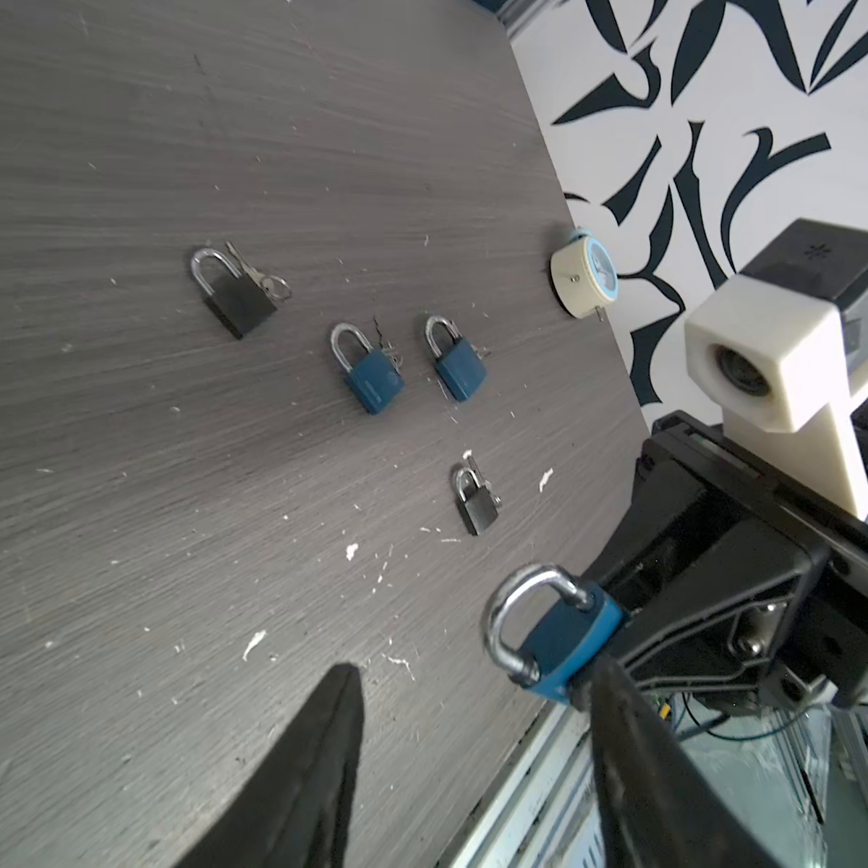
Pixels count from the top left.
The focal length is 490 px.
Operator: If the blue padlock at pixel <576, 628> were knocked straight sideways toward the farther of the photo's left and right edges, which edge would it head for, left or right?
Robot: left
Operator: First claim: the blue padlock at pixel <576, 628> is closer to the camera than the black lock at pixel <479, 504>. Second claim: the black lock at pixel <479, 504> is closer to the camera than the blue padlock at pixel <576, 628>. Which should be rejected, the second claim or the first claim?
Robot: the second claim
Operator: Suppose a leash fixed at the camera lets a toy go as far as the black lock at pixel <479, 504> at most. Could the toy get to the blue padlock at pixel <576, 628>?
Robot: yes
